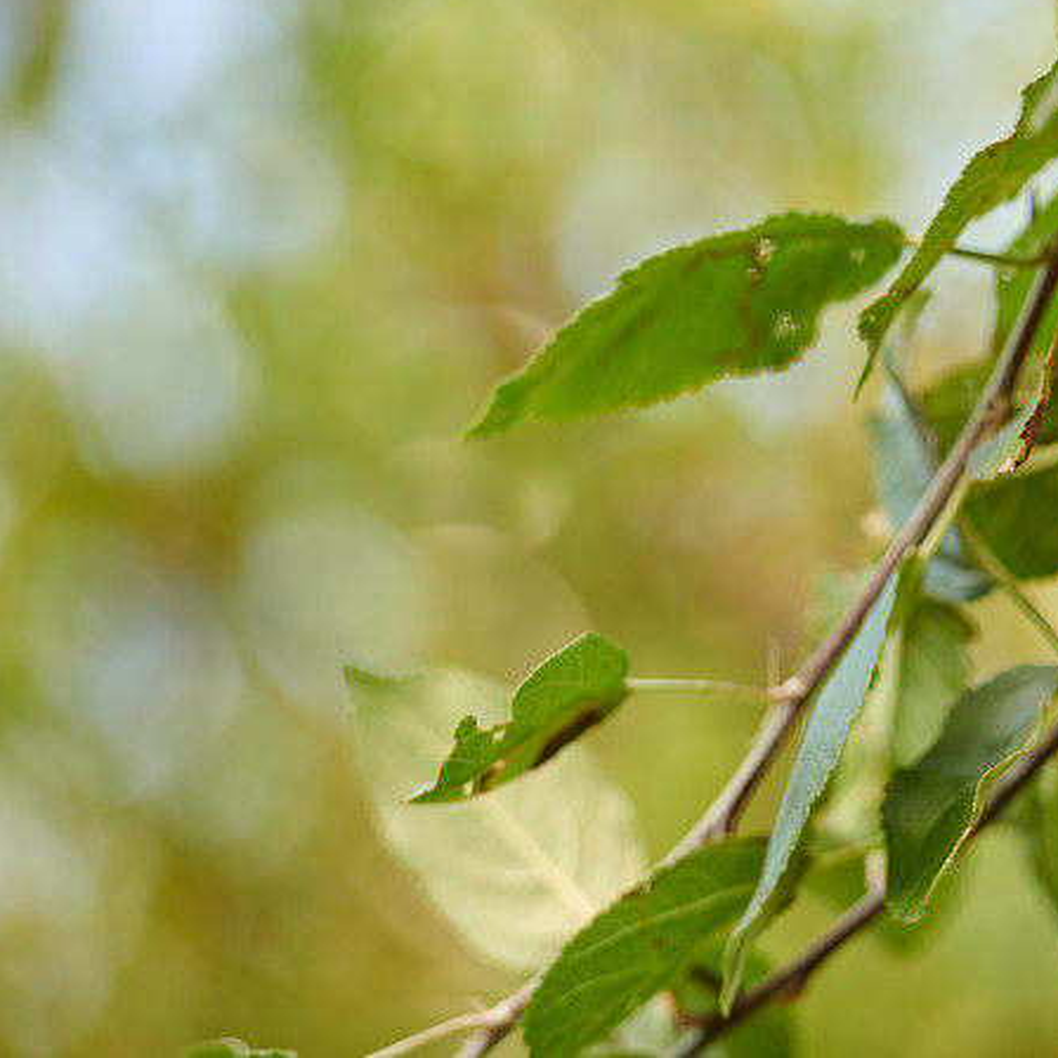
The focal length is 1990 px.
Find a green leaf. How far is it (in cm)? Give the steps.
Pixel: (695, 317)
Endpoints: (468, 430), (898, 232)
Size in the image = sqrt((898 - 468)^2 + (430 - 232)^2) = 473 px
Physical size: about 8.1 cm
Depth = focal length * physical size / size in the image = 1990 * 8.1 / 473 = 34.1 cm
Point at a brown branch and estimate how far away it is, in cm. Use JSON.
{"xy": [874, 896], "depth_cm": 36.2}
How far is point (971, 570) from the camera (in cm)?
37.8
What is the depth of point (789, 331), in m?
0.350
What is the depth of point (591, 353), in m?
0.333
